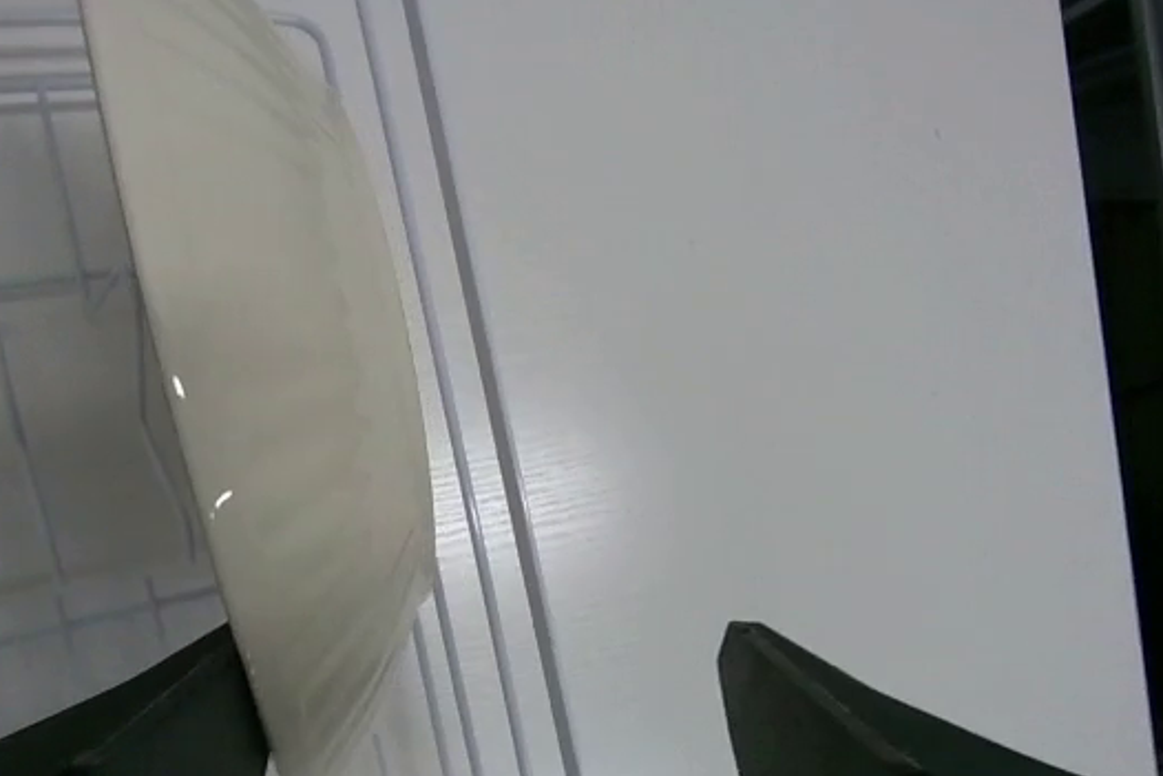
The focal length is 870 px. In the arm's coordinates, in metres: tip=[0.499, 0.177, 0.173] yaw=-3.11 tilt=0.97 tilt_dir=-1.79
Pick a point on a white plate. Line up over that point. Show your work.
White plate: pixel (264, 261)
Where the gripper would land: (335, 606)
Offset right in the picture ≈ -0.041 m
Offset up in the picture ≈ 0.051 m
Picture right, in the arm's axes = (cos(yaw), sin(yaw)) = (cos(-3.11), sin(-3.11)) = (-1.000, -0.032)
Picture up, in the arm's axes = (-sin(yaw), cos(yaw)) = (0.032, -1.000)
Move = offset right * picture right + offset up * picture up = -0.041 * (-1.000, -0.032) + 0.051 * (0.032, -1.000) = (0.043, -0.050) m
New position = tip + move = (0.499, 0.177) + (0.043, -0.050) = (0.542, 0.127) m
Length of the move = sqrt(0.043^2 + (-0.050)^2) = 0.066 m
Lined up before the move (within 0.02 m)? 0.066 >= 0.02, so no
